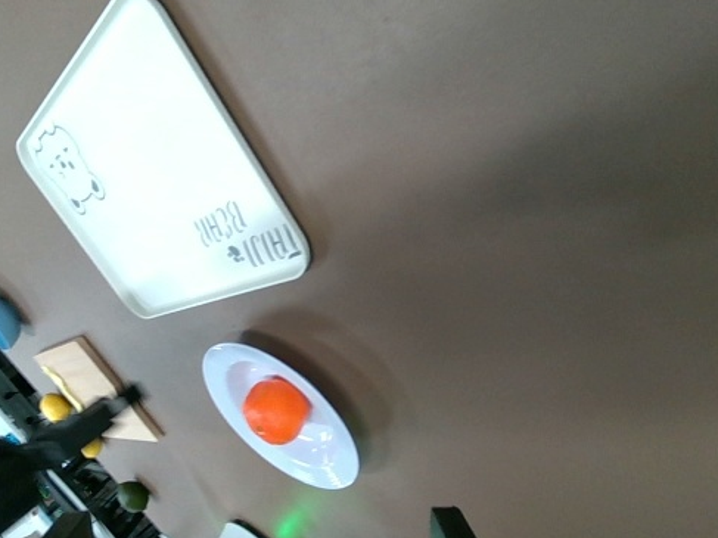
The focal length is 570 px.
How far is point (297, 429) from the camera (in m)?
0.626
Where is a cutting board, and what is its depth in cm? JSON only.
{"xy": [72, 364], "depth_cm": 110.2}
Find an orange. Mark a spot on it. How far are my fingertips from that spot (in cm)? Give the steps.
Where the fingertips would meet: at (263, 516), depth ≈ 16.4 cm
Orange: at (276, 409), depth ≈ 60.6 cm
Ahead = object depth - fingertip depth = 60.6 - 16.4 = 44.2 cm
Right of the fingertips ≈ -1.6 cm
Down from the fingertips ≈ 4.6 cm
Straight-line distance = sqrt(ahead^2 + right^2 + down^2) = sqrt(44.2^2 + (-1.6)^2 + 4.6^2) = 44.5 cm
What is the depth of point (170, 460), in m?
1.151
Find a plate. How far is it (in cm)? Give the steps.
Location: (322, 460)
Edges: (212, 347), (349, 484)
Size in pixels = sqrt((349 - 212)^2 + (484 - 347)^2) = 194 px
True size ≈ 22.1 cm
Distance = focal length * true size / size in pixels = 570 * 22.1 / 194 = 64.9 cm
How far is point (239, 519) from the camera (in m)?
1.106
